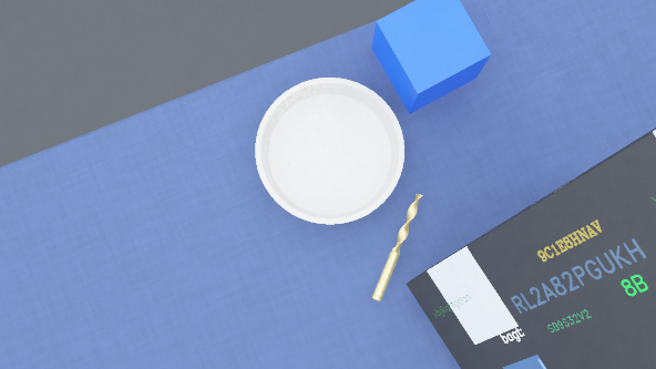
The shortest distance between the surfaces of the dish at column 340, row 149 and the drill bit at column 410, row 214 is 15 mm.
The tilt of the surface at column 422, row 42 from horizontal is 0°.
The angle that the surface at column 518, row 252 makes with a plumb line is 28°.
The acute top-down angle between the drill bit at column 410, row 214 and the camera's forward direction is 21°.
